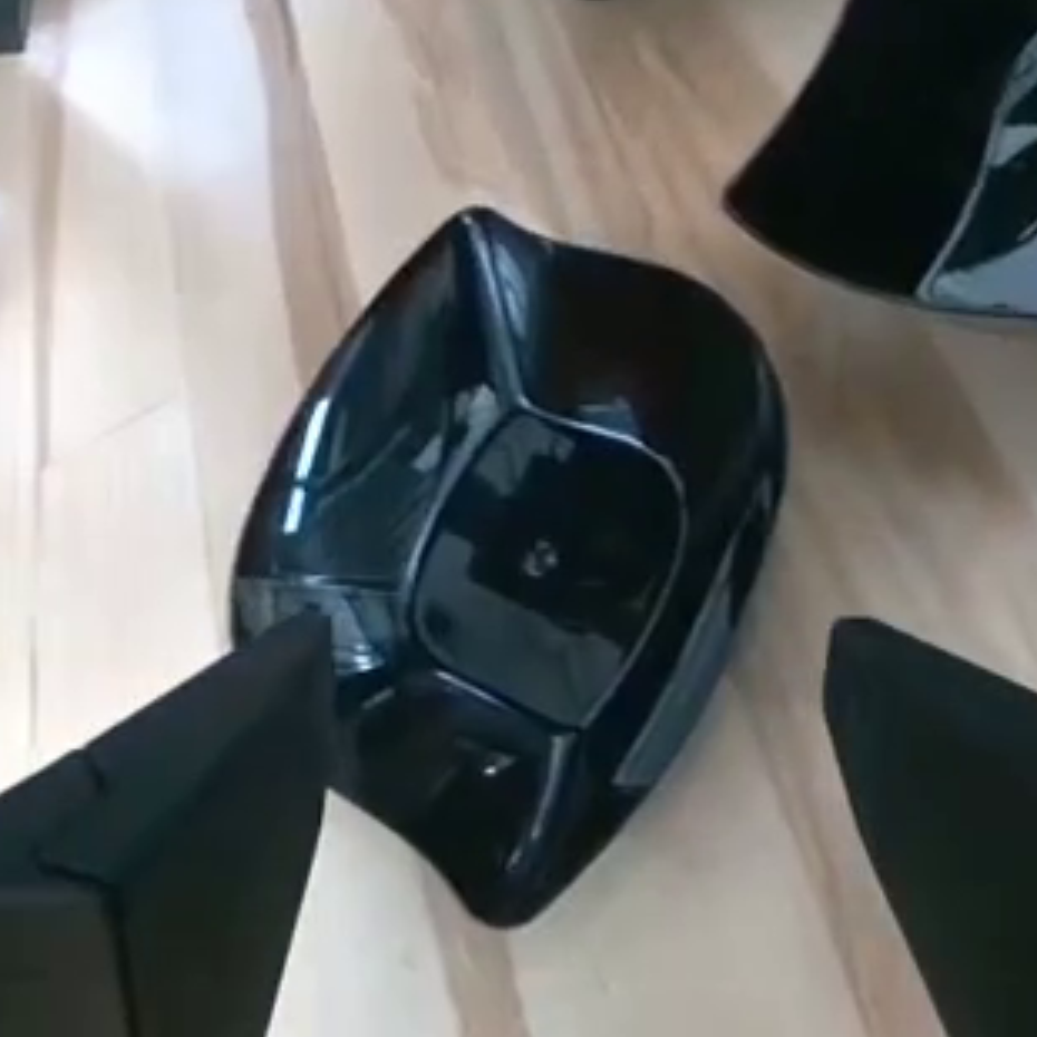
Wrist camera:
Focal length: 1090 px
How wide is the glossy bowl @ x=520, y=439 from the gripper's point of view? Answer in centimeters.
7.5 cm
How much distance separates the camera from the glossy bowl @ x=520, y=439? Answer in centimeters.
15.9 cm
